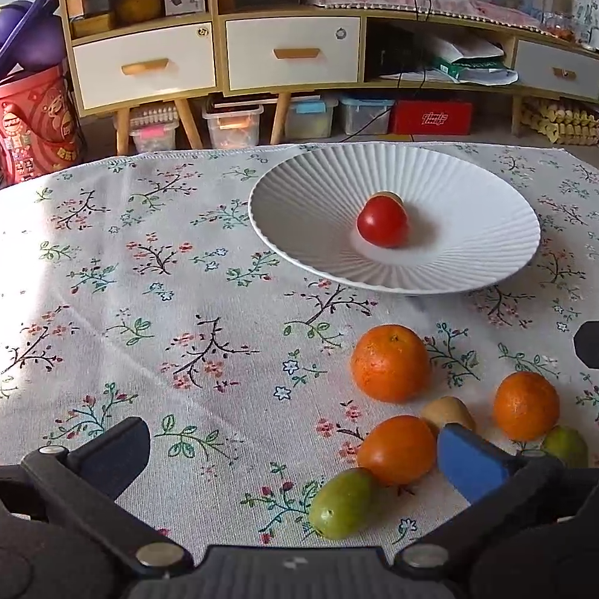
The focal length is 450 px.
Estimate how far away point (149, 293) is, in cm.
29.3
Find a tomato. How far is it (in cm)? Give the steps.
Position in the image: (384, 220)
Edges: (356, 220), (408, 220)
Size in pixels = 408 - 356 = 52 px
Physical size: about 3.8 cm
Distance = focal length * physical size / size in pixels = 450 * 3.8 / 52 = 32.9 cm
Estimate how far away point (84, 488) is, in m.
0.08
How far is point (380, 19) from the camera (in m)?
1.08
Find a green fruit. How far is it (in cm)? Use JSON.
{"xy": [341, 503], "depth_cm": 17.1}
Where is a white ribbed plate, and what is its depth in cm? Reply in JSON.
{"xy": [284, 234], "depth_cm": 29.6}
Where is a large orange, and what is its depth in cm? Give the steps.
Position in the image: (389, 362)
Edges: (351, 357), (431, 370)
Size in pixels = sqrt((431 - 351)^2 + (370 - 357)^2) = 81 px
Physical size: about 4.2 cm
Distance = focal length * physical size / size in pixels = 450 * 4.2 / 81 = 23.3 cm
